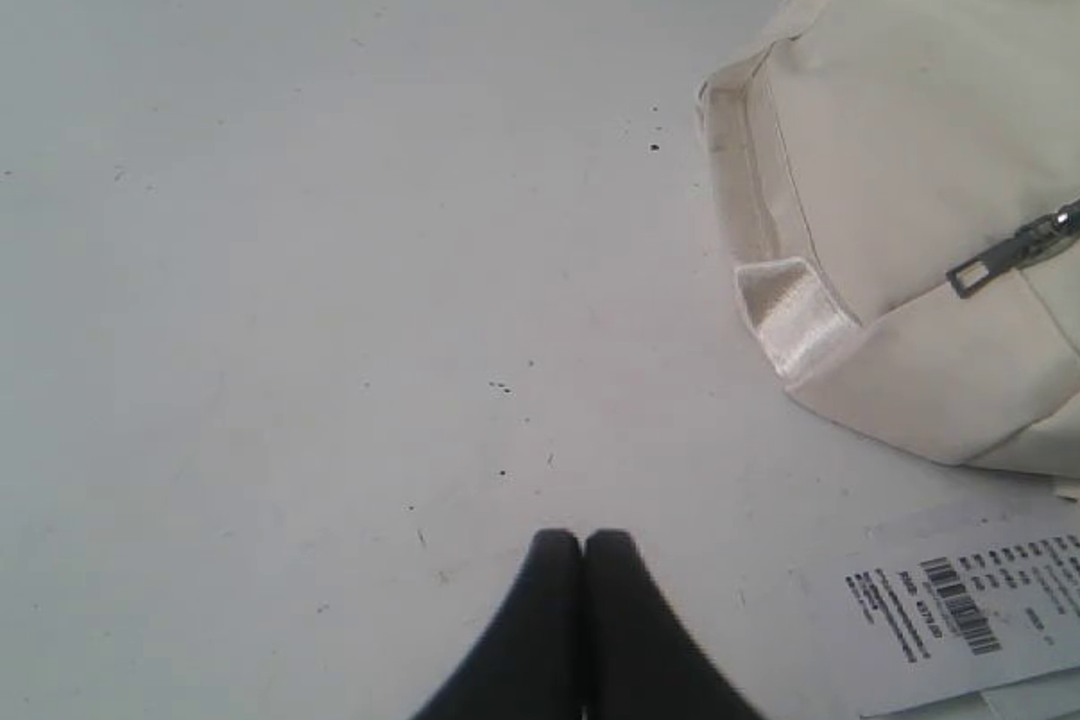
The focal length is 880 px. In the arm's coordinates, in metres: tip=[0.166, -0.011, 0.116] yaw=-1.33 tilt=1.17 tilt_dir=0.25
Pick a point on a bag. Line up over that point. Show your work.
Bag: pixel (925, 138)
Spot straight below the gripper: below the image
Offset right in the image ~ 0.114 m
Offset up in the image ~ 0.195 m
Image right, in the arm's axes = (cos(yaw), sin(yaw)) = (cos(-1.33), sin(-1.33)) = (0.238, -0.971)
Image up, in the arm's axes = (-sin(yaw), cos(yaw)) = (0.971, 0.238)
Move = offset right * image right + offset up * image up = 0.114 * (0.238, -0.971) + 0.195 * (0.971, 0.238) = (0.216, -0.064) m
New position = tip + move = (0.166, -0.011) + (0.216, -0.064) = (0.382, -0.075) m
Length of the move = sqrt(0.216**2 + (-0.064)**2) = 0.225 m
Lined up already (within 0.02 m)? 0.225 >= 0.02, so no
